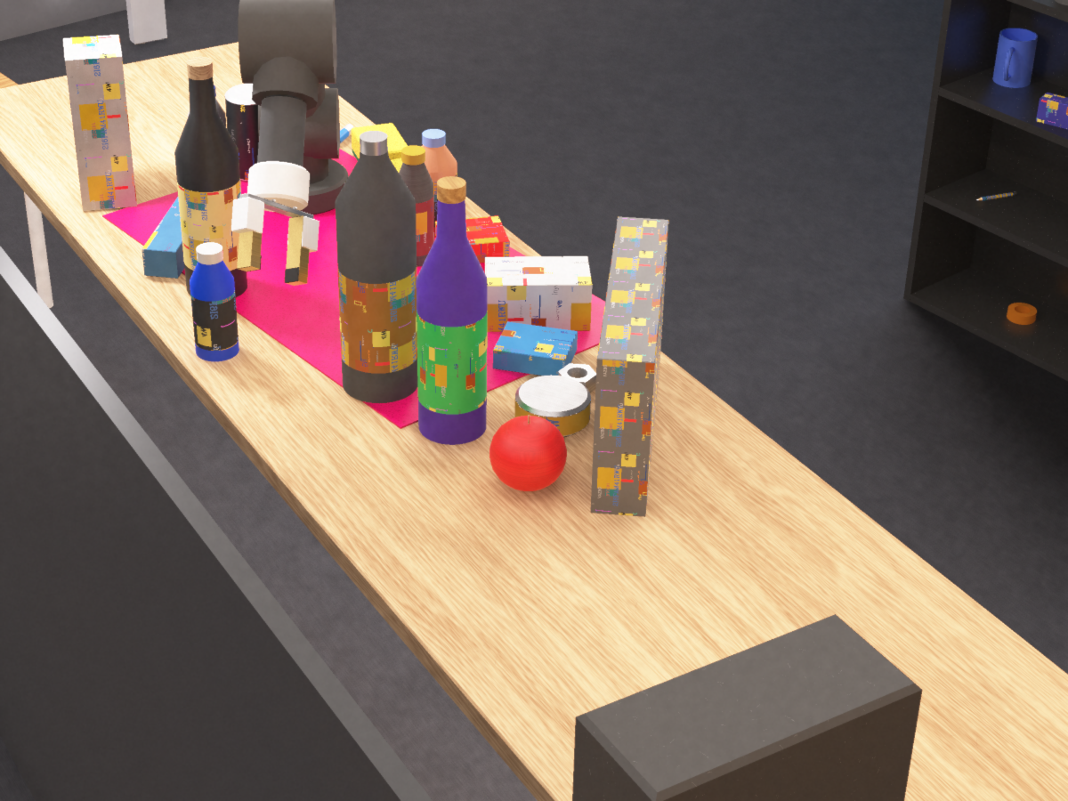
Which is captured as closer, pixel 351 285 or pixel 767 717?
pixel 767 717

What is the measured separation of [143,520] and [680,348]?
2.136 meters

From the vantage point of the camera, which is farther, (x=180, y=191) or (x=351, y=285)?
(x=180, y=191)

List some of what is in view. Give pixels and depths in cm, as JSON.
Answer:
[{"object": "bottle", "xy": [207, 176], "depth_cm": 230.9}]

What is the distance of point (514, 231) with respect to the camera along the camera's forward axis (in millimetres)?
4264

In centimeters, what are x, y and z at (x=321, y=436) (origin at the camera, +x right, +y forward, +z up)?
(-23.6, 215.3, -4.0)

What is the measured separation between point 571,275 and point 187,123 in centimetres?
49.2

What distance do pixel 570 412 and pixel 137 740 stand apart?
1.937ft

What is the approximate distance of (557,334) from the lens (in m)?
2.296

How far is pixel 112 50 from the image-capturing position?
2.515m

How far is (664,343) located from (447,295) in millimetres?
1859

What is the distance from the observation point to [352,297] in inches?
84.42

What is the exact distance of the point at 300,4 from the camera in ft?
7.013

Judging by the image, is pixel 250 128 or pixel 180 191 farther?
pixel 250 128

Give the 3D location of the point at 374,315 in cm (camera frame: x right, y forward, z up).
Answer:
(-17.7, 214.7, 9.4)

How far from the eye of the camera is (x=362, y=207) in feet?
6.841

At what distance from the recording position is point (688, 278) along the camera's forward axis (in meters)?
4.099

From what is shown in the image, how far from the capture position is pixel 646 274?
2.088 m
